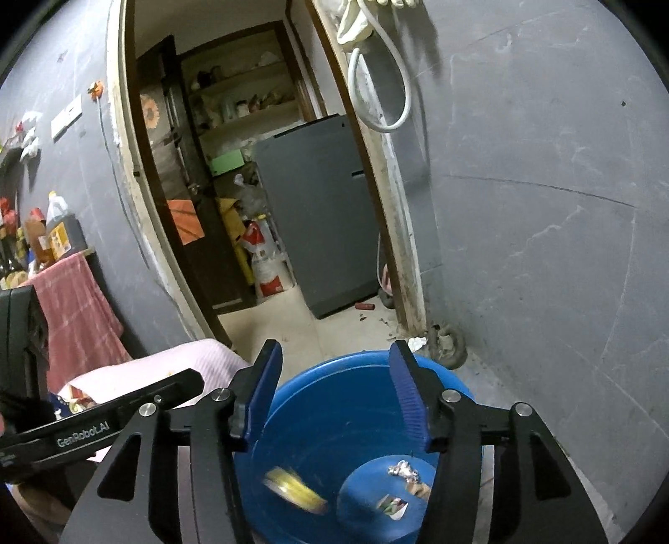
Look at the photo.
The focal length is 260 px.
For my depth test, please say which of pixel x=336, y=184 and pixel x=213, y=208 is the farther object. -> pixel x=213, y=208
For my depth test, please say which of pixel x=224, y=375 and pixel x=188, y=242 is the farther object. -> pixel x=188, y=242
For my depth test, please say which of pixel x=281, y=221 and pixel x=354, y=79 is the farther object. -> pixel x=281, y=221
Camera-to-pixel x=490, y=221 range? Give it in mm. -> 509 millimeters
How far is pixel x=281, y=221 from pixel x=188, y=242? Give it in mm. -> 780 millimeters
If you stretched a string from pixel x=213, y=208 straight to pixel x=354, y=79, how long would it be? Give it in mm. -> 1194 millimeters
